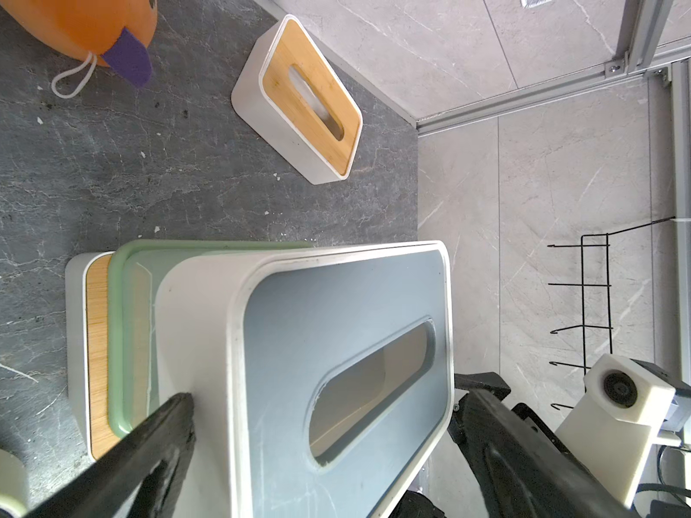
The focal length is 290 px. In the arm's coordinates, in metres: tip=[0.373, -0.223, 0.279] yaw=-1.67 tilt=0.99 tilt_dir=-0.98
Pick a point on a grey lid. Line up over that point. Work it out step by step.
Grey lid: at (344, 359)
Spot straight below the gripper: (298, 398)
Error right in the picture: about 0.026 m
Error up in the picture: about 0.008 m
Picture right, in the arm's axes = (cos(yaw), sin(yaw)) = (cos(-1.67), sin(-1.67)) = (-0.099, -0.995)
Picture up, in the arm's axes = (-sin(yaw), cos(yaw)) = (0.995, -0.099)
Move = error right * picture right + error up * picture up = 0.026 * (-0.099, -0.995) + 0.008 * (0.995, -0.099) = (0.005, -0.027) m
Goal = tip + move = (0.373, -0.223) + (0.005, -0.027) = (0.378, -0.250) m
Distance to move = sqrt(0.005^2 + (-0.027)^2) = 0.027 m
Lined up before the move (within 0.02 m)? 0.027 >= 0.02, so no
